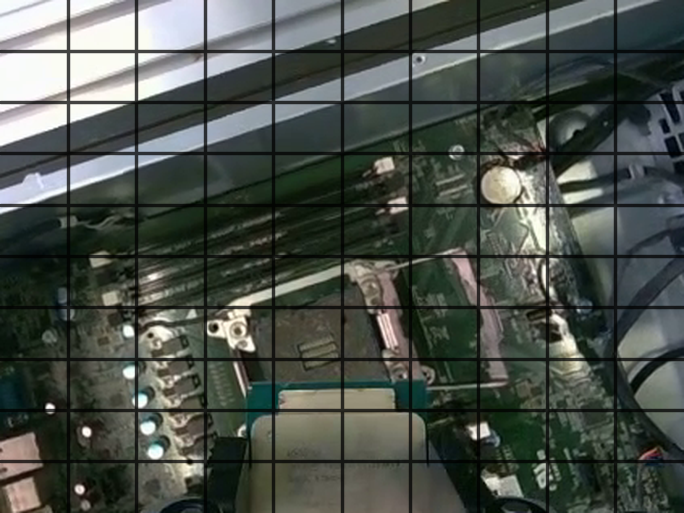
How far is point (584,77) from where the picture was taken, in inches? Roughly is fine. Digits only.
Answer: 13
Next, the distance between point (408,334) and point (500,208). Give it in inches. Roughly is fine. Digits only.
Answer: 3
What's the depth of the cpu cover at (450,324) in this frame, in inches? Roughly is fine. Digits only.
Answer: 13
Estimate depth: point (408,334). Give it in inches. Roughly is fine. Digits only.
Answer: 13
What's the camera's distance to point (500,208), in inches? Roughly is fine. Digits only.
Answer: 13
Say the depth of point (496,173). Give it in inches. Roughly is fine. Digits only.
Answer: 13
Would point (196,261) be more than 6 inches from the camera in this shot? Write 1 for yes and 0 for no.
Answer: 1
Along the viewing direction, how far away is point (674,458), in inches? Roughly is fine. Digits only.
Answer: 13
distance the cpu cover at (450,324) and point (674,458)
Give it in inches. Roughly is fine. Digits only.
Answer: 5
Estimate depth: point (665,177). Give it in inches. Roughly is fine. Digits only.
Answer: 13
